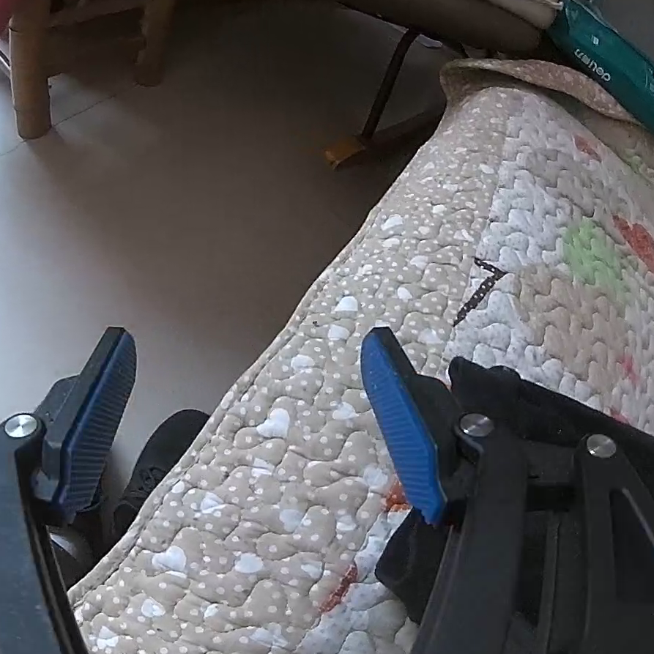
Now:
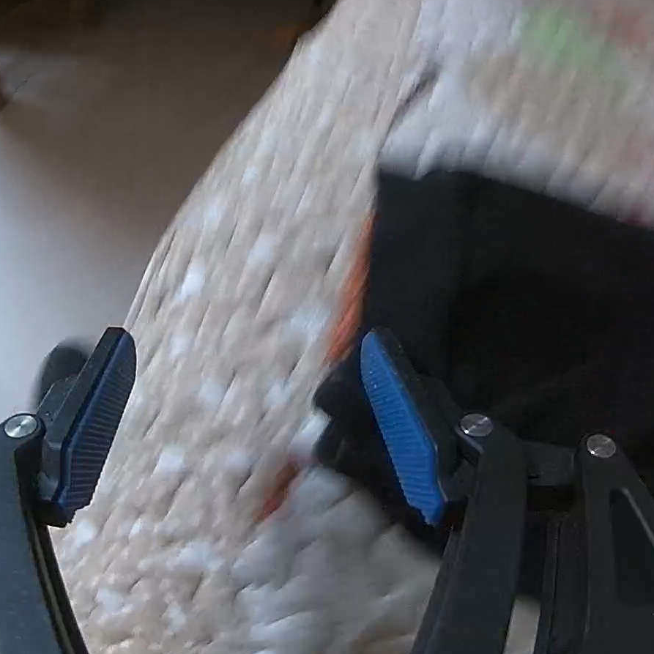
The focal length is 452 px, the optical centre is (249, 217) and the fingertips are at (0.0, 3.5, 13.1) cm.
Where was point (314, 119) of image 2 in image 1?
[392, 290]
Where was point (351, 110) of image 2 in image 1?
[426, 293]
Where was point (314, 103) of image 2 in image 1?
[392, 275]
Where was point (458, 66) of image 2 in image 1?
[512, 274]
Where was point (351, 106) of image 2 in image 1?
[426, 288]
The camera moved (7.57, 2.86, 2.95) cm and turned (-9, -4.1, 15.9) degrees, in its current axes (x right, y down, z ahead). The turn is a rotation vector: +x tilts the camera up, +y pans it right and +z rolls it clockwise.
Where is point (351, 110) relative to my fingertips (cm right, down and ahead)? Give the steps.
Same point in image 1: (426, 293)
Lens distortion: too large to triangulate
Estimated depth ~ 21.8 cm
Right of the camera ~ 5.1 cm
Down from the camera ~ -5.3 cm
Offset = (right, down, depth) - fingertips = (5.1, -5.3, 21.8) - (0.0, 3.5, 13.1) = (5.1, -8.8, 8.7) cm
Would the fingertips close on that exact spot? no
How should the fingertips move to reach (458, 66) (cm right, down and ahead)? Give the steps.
Same point in image 1: (512, 274)
Lens distortion: too large to triangulate
Estimated depth ~ 21.8 cm
Right of the camera ~ 11.4 cm
Down from the camera ~ -8.3 cm
Offset = (right, down, depth) - fingertips = (11.4, -8.3, 21.8) - (0.0, 3.5, 13.1) = (11.4, -11.8, 8.7) cm
Would the fingertips close on that exact spot? no
